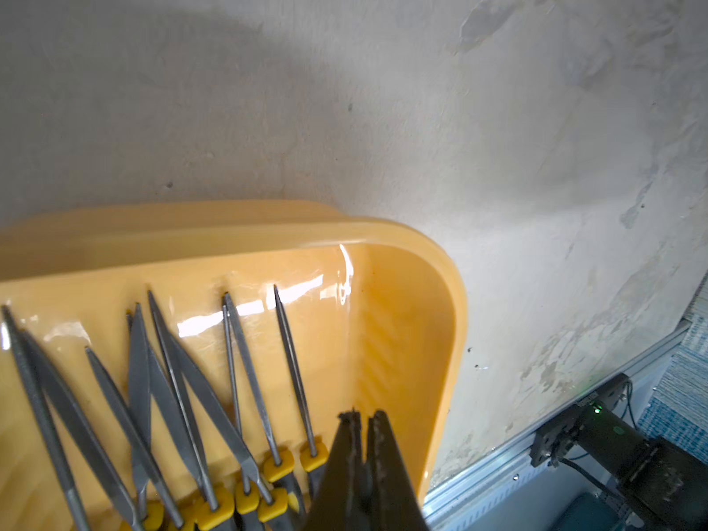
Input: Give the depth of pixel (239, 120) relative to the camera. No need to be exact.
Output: I'd estimate 0.11 m.
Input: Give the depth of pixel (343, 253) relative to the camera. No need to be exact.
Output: I'd estimate 0.15 m.
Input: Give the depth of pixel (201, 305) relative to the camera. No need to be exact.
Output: I'd estimate 0.13 m.
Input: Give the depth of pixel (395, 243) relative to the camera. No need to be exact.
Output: I'd estimate 0.08 m.
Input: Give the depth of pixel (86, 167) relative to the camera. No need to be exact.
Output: I'd estimate 0.10 m.
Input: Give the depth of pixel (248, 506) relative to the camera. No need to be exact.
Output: I'd estimate 0.17 m.
